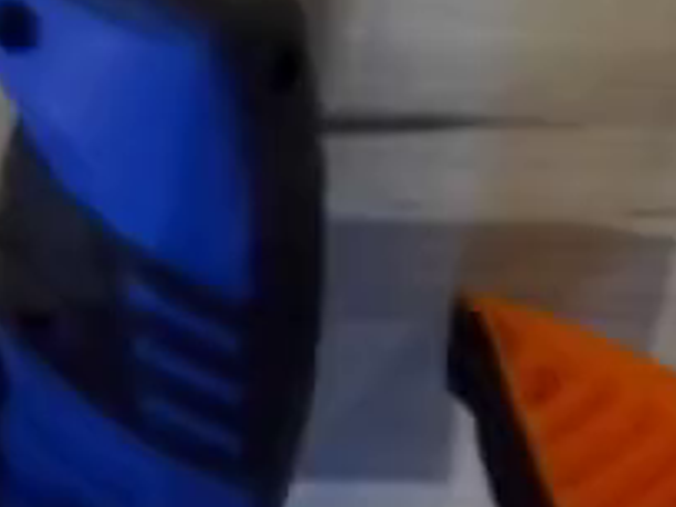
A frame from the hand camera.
> depth from camera for the screwdriver at pixel column 120, row 266
Report lengths in centimetres.
15.6
> What's the range from the camera to pixel column 346, row 203 (centimetres)?
19.6
> is the camera less than 10 centimetres away from pixel column 382, row 409
No.
> Camera distance of pixel column 28, row 280 (centimetres)?
18.1
> Looking at this photo, what's the depth of pixel column 157, row 309 (centimetres)?
15.7
> How far from the camera would you say pixel column 154, row 67 is (centimetres)?
16.9
> What is the distance between pixel column 240, row 173 and pixel column 346, row 203, measured point to point (centimetres)?
3.3
